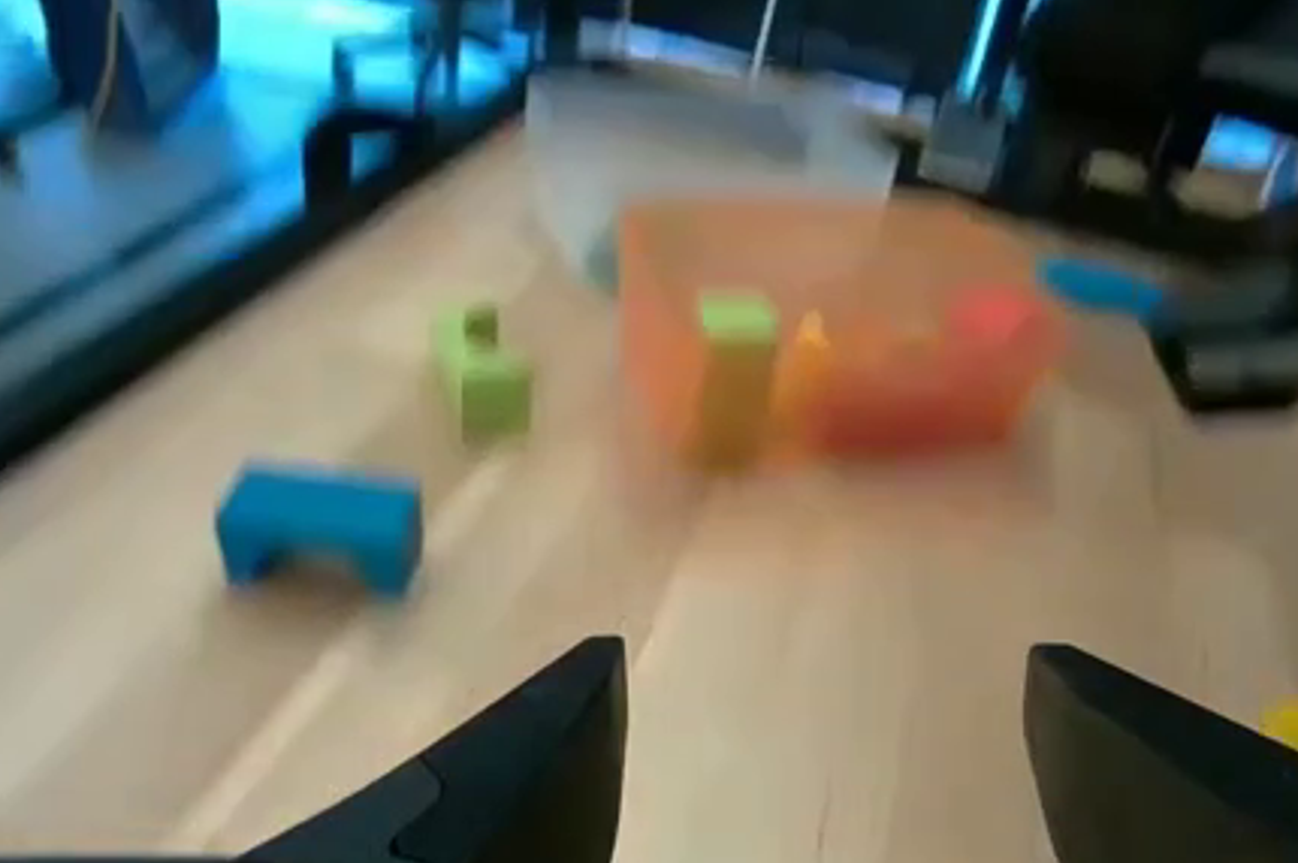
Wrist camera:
Input: Give me the direct distance from the green block at (484, 372) to the blue block at (297, 511).
a) 0.396 m
b) 0.104 m
c) 0.773 m
d) 0.203 m
Output: b)
Input: how wide would u say the green block at (484, 372) is
a) 0.105 m
b) 0.179 m
c) 0.036 m
d) 0.061 m
Output: c)
Input: which is deeper the green block at (484, 372) or the blue block at (297, 511)
a) the blue block
b) the green block
Output: b)
